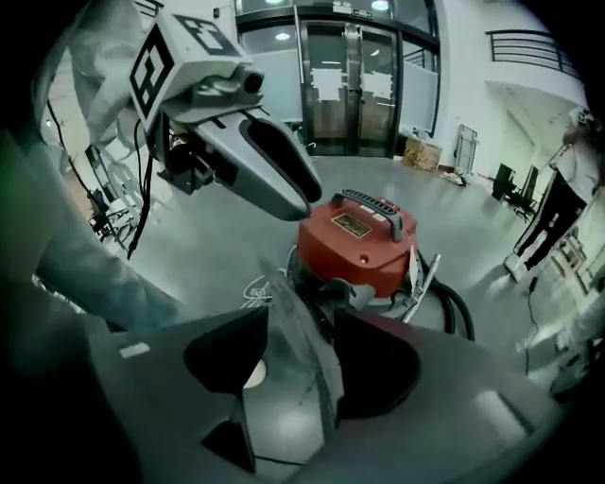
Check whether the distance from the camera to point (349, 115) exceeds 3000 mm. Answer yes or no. No.
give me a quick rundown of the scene Fisheye view of an indoor hall with a grey floor and glass double doors at the back. A red machine with a dark carry handle and a black hose sits in the middle, with a second gripper reaching in from the upper left. A person stands off to the right and assorted equipment is along the sides.
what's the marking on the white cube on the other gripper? Black-and-white square fiducial tags
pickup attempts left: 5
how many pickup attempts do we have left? There are 5 pickup attempts left.
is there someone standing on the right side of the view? Yes, a person in dark trousers is standing on the right.
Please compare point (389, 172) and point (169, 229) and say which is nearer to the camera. Point (169, 229).
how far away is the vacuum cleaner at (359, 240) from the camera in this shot 215 mm.
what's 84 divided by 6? 14
